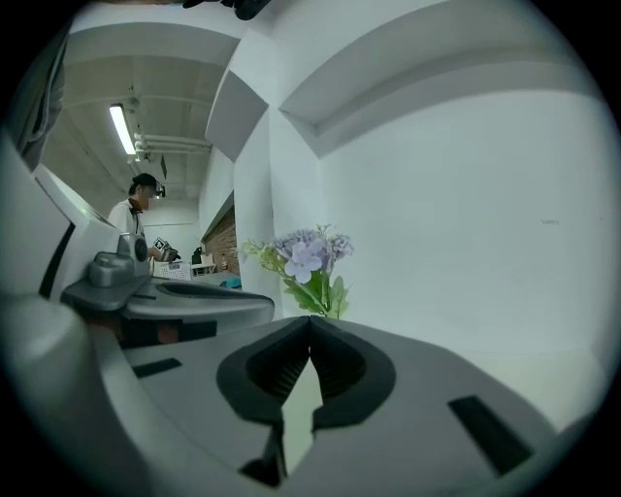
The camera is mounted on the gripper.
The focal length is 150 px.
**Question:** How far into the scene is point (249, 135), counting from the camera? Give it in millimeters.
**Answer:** 484 millimeters

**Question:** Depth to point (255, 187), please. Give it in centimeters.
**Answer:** 44.4 centimeters

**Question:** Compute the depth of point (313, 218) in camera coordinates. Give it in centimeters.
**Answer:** 45.5 centimeters

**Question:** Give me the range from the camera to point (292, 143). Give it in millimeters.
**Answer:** 414 millimeters

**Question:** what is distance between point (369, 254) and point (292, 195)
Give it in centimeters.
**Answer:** 27.8 centimeters

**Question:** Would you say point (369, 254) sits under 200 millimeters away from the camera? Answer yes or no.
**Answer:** no

